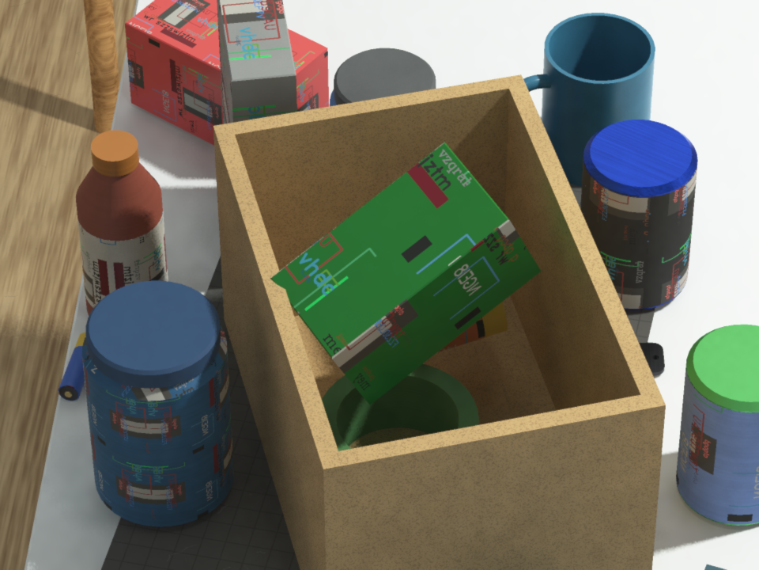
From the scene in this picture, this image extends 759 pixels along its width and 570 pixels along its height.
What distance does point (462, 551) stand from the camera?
71.40 inches

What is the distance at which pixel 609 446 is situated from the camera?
1.782 metres

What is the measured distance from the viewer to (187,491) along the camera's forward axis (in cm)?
190.7

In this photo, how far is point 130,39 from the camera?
2.177m

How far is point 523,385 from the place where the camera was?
2014 millimetres

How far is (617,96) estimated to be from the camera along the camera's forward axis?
6.888 ft

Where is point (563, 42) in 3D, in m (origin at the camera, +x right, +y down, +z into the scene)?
(0.127, -0.167, 2.147)

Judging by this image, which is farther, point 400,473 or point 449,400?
point 449,400

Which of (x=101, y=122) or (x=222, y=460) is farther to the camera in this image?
(x=101, y=122)

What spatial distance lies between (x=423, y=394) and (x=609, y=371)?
16.3 cm

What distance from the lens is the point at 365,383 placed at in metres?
1.856

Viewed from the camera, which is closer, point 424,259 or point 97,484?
point 424,259

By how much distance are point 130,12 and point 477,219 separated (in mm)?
1498

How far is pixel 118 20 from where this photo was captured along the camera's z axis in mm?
3253

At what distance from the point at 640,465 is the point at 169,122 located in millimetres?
549

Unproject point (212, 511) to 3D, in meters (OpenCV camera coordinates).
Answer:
(-0.104, 0.141, 1.941)

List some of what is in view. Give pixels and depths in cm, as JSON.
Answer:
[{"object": "can", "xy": [641, 208], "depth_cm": 199.9}, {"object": "battery", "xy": [73, 374], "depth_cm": 201.2}]

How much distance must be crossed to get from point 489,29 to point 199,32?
23.9cm
